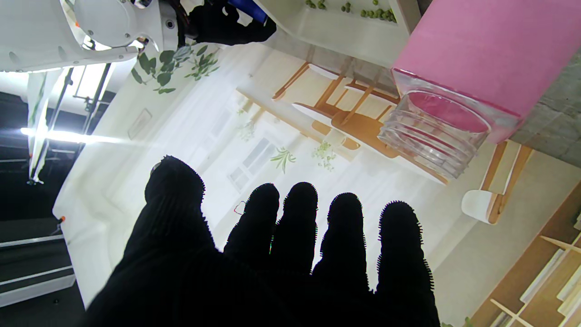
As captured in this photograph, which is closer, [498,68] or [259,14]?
[498,68]

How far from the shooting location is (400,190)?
44.4cm

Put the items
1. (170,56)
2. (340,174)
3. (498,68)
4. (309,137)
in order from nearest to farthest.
(498,68), (340,174), (309,137), (170,56)

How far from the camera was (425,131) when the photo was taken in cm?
11.8

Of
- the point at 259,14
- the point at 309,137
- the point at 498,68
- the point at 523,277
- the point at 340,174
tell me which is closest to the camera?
the point at 498,68

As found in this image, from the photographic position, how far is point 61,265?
2.479 metres

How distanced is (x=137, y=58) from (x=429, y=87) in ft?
4.073

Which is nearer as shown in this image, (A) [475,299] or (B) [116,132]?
(A) [475,299]

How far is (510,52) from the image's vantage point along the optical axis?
0.308 feet

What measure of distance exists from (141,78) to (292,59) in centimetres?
70.9

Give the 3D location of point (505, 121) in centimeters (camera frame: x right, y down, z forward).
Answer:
(9.1, -1.9, 10.0)

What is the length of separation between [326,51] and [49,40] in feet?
1.453

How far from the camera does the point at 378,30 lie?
280mm

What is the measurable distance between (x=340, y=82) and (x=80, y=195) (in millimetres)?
1180

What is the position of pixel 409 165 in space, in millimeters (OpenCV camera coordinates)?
(230, -3, 454)

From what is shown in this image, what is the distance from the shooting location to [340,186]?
501mm

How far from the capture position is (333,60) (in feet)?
1.808

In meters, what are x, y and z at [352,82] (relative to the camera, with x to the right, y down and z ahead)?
(0.165, -0.203, 0.595)

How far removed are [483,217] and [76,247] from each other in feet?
4.273

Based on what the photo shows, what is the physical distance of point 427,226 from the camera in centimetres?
40.2

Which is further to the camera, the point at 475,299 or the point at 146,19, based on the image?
the point at 146,19

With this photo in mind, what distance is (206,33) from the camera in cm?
42.3

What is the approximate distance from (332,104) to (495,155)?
1.084 ft
